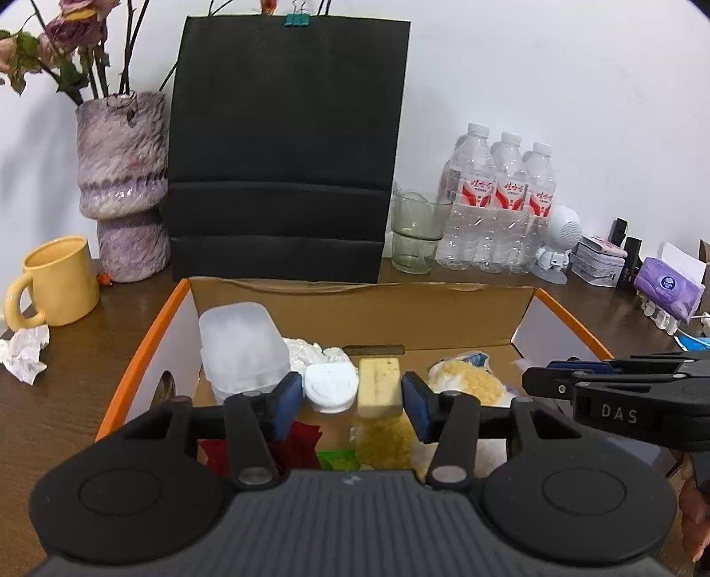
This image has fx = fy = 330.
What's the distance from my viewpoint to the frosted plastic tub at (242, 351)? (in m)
~0.166 meters

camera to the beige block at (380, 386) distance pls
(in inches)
~6.1 inches

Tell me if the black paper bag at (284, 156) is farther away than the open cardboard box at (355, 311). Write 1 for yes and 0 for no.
1

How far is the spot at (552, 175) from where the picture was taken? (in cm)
~45.4 centimeters

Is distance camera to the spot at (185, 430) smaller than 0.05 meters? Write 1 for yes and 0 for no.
0

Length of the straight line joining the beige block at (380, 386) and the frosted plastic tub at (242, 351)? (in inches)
~2.9 inches

